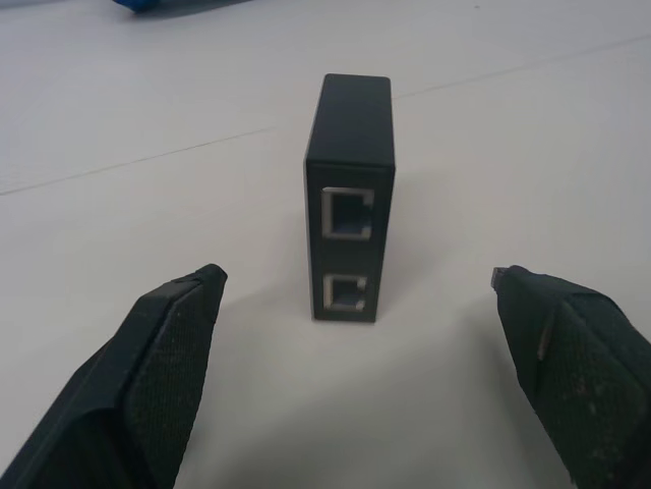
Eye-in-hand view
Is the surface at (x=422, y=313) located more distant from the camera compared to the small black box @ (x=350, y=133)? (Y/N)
Y
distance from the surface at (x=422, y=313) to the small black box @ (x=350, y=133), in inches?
2.2 in
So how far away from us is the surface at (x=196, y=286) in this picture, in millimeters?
85 mm
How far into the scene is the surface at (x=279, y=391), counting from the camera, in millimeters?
103 mm
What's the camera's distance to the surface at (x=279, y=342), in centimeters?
11.4 cm
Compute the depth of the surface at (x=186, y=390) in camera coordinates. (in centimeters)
7.5 cm
